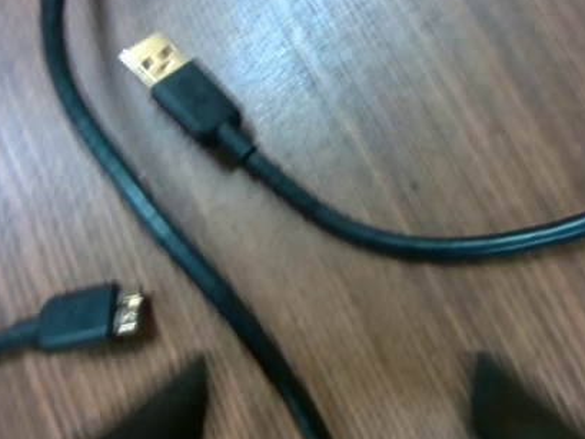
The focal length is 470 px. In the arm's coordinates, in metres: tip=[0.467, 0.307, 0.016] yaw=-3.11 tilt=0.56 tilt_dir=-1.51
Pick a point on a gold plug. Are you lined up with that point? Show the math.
Gold plug: at (159, 57)
Where the gripper would land: (348, 351)
Error right in the picture ~ -0.052 m
Error up in the picture ~ 0.078 m
Picture right, in the arm's axes = (cos(yaw), sin(yaw)) = (cos(-3.11), sin(-3.11)) = (-1.000, -0.032)
Picture up, in the arm's axes = (-sin(yaw), cos(yaw)) = (0.032, -1.000)
Move = error right * picture right + error up * picture up = -0.052 * (-1.000, -0.032) + 0.078 * (0.032, -1.000) = (0.054, -0.076) m
Target = tip + move = (0.467, 0.307) + (0.054, -0.076) = (0.521, 0.231) m
Distance to move = sqrt(0.054**2 + (-0.076)**2) = 0.093 m
Lined up (within 0.02 m)? 0.093 >= 0.02, so no
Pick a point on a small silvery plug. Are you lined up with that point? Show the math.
Small silvery plug: at (109, 315)
Where the gripper would land: (348, 351)
Error right in the picture ~ -0.059 m
Error up in the picture ~ 0.009 m
Picture right, in the arm's axes = (cos(yaw), sin(yaw)) = (cos(-3.11), sin(-3.11)) = (-1.000, -0.032)
Picture up, in the arm's axes = (-sin(yaw), cos(yaw)) = (0.032, -1.000)
Move = error right * picture right + error up * picture up = -0.059 * (-1.000, -0.032) + 0.009 * (0.032, -1.000) = (0.059, -0.007) m
Target = tip + move = (0.467, 0.307) + (0.059, -0.007) = (0.526, 0.300) m
Distance to move = sqrt(0.059**2 + (-0.007)**2) = 0.059 m
Lined up (within 0.02 m)? 0.059 >= 0.02, so no
